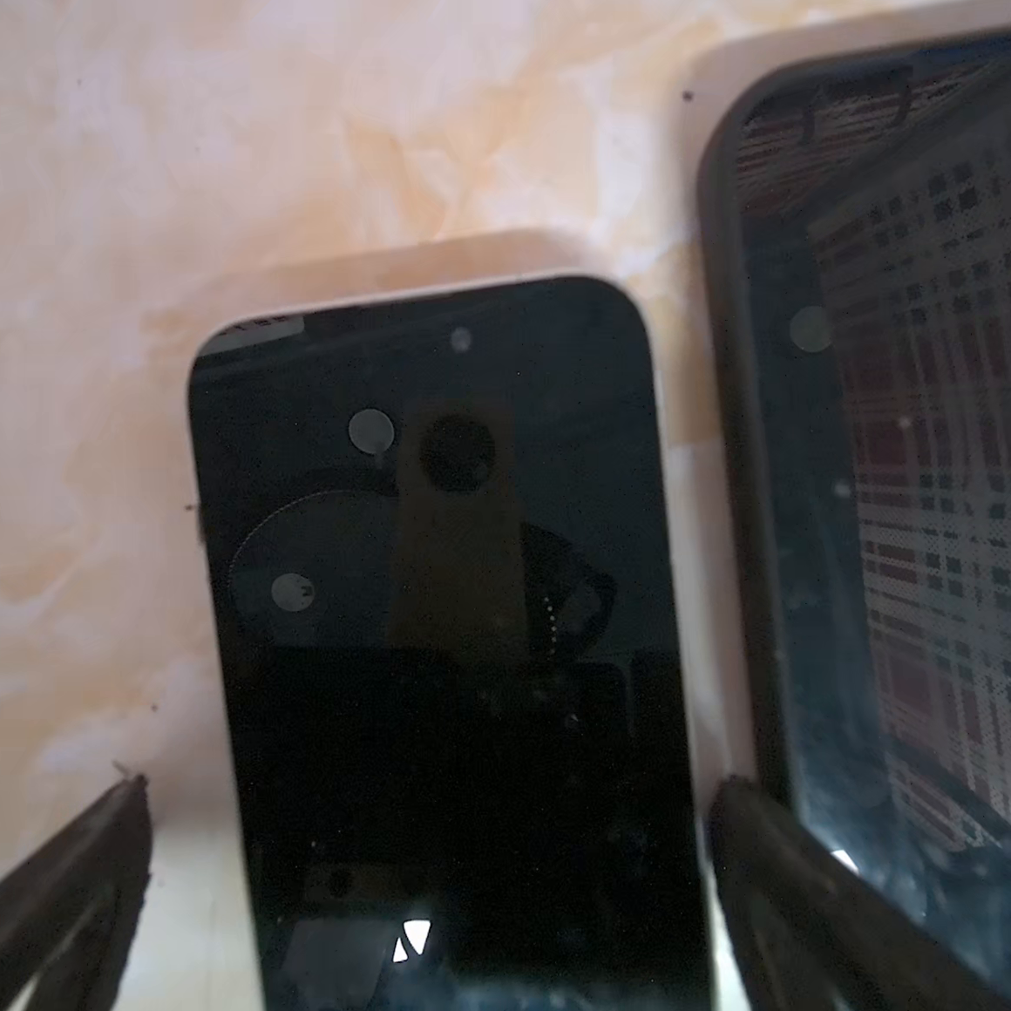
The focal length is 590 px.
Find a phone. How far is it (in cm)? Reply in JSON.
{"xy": [442, 599], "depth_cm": 8.9}
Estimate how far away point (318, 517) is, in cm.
9.0
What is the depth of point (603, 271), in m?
0.10
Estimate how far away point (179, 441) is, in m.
0.10
